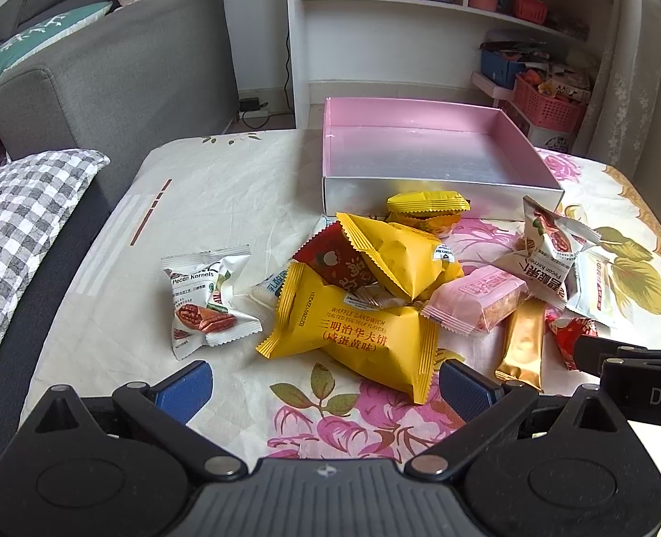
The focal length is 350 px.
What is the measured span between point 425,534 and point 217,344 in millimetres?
216

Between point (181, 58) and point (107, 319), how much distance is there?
0.646m

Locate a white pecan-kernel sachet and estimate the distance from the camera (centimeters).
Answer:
(209, 298), 22.9 centimeters

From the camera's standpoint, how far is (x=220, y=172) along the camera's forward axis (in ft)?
1.270

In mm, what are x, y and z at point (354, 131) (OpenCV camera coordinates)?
(32, -182, 441)

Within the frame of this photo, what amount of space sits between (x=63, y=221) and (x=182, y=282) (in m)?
0.224

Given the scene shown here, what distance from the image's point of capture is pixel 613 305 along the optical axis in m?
0.259

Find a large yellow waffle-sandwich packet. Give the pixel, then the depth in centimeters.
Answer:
[356,332], 20.9 centimeters

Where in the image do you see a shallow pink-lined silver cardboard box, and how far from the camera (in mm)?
(422, 148), 412 mm

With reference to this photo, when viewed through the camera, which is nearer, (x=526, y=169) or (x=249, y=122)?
(x=526, y=169)

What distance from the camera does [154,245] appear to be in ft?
1.035

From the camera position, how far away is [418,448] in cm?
19.6

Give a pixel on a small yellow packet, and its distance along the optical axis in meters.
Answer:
[427,202], 0.250 meters

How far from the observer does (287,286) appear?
245 millimetres

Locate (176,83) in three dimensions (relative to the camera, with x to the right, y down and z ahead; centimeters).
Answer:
(-32.9, -40.4, 62.9)

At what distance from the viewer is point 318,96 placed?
1.182m

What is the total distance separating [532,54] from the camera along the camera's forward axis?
0.815m

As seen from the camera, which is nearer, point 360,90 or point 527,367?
point 527,367

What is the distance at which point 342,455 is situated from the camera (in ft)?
0.642

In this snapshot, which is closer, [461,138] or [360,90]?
[461,138]

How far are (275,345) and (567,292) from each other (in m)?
0.254
